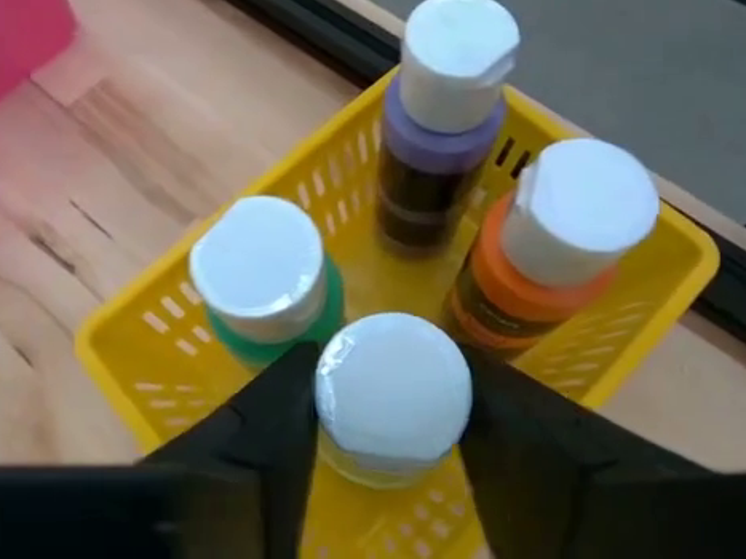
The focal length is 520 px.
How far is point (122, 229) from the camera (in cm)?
22.3
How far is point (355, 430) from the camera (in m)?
0.084
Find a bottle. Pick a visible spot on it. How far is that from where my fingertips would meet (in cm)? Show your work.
Where the fingertips would meet: pixel (389, 363), depth ≈ 10.9 cm
Bottle: pixel (558, 230), depth ≈ 10.6 cm
Forward = object depth - fingertip depth = 10.6 - 10.9 = -0.3 cm
Right of the fingertips ≈ 3.4 cm
Down from the fingertips ≈ -2.7 cm
Straight-line distance = √(forward² + right² + down²) = √((-0.3)² + 3.4² + (-2.7)²) = 4.4 cm
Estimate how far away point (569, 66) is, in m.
1.302
